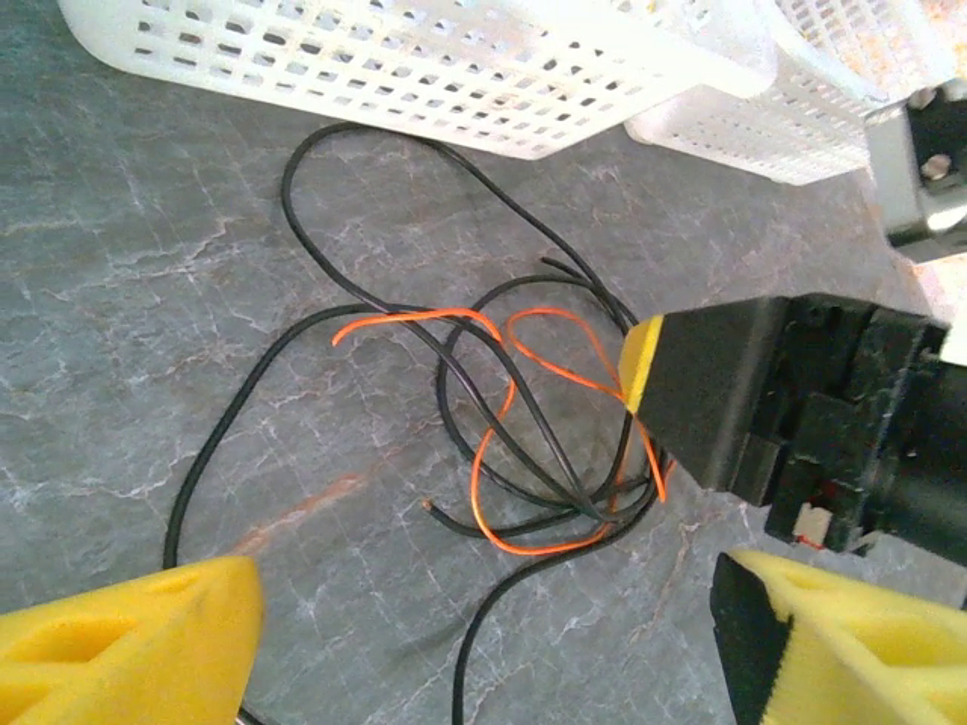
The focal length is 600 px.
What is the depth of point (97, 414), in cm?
16.0
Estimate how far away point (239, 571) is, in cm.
8.8
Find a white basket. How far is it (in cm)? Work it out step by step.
Location: (519, 79)
Edge pixels: (162, 79), (771, 79)
Apparent size = 771 - 162 = 609 px
Physical size ~ 21.2 cm
Depth = focal length * physical size / apparent size = 600 * 21.2 / 609 = 20.9 cm
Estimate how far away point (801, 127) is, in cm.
32.9
